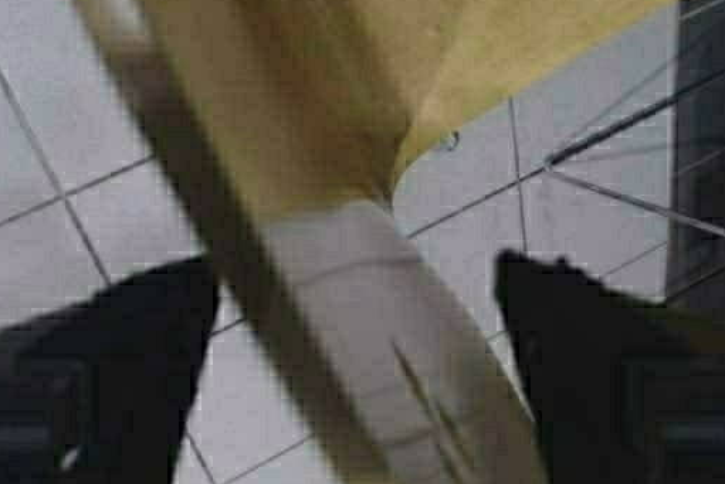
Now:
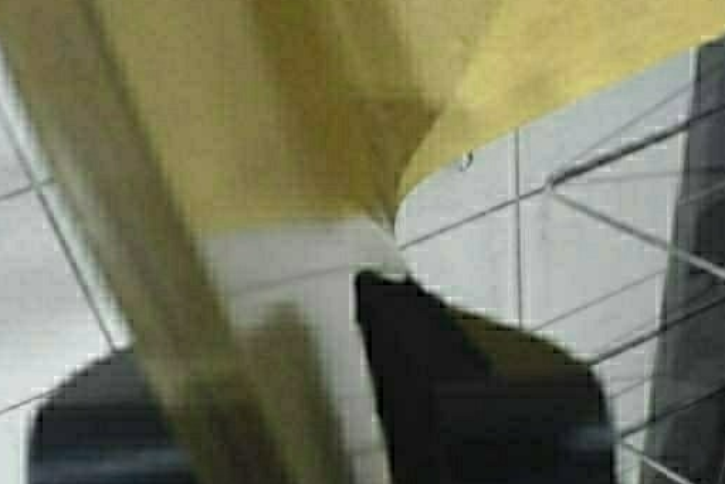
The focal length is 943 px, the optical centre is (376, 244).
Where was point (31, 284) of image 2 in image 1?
[65, 292]
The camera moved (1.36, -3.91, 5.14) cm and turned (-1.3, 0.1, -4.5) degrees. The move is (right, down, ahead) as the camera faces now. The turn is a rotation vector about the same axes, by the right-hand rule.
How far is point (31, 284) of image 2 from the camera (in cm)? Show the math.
Match in image 1: (65, 292)
Lens distortion: small
With the camera's turn undone = (65, 292) rotated by (1.3, -0.1, 4.5) degrees = (61, 246)
Disparity in y = 246 − 284 = -38 px
Pixels from centre = 246 − 244 = 2 px
Depth = (focal length × move down − pixels from centre × move ahead) ÷ disparity = (943 × (-3.91) − 2 × 5.14) ÷ (-38) = (-3687.13 − 10.28) ÷ (-38) = -3697.41 ÷ (-38) = 97.3 cm
